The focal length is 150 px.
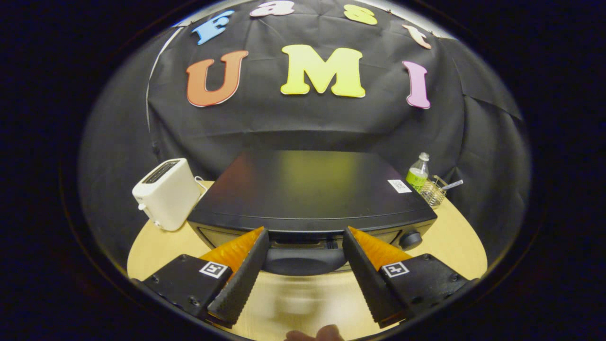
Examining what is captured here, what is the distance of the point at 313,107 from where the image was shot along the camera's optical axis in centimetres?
55.7

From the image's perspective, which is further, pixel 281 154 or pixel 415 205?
pixel 281 154

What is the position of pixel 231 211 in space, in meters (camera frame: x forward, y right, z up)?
(0.157, -0.089, -0.052)

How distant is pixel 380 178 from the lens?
23.3cm

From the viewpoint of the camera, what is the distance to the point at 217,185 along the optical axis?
0.661 ft

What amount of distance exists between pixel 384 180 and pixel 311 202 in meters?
0.13

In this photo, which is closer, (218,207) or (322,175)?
(218,207)

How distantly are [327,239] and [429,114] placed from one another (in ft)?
2.86

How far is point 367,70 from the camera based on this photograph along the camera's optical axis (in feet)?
1.54

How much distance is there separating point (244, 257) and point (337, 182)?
16.9cm

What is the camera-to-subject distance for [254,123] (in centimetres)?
56.8

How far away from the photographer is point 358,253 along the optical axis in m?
0.10

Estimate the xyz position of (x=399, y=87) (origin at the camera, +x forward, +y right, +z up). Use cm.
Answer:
(49.6, 42.6, 45.3)

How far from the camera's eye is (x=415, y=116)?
56.6 centimetres

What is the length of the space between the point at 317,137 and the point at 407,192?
47.3 cm

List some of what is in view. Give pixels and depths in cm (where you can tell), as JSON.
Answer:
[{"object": "wire basket", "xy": [433, 192]}, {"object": "black toaster oven", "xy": [310, 189], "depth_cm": 20.3}, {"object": "round knob", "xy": [410, 240], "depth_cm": 14.7}, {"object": "small clear bottle", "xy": [418, 173]}, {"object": "pale wooden round table", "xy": [454, 237]}]

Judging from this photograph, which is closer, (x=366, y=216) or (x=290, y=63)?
(x=366, y=216)

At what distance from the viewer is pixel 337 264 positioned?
0.397ft
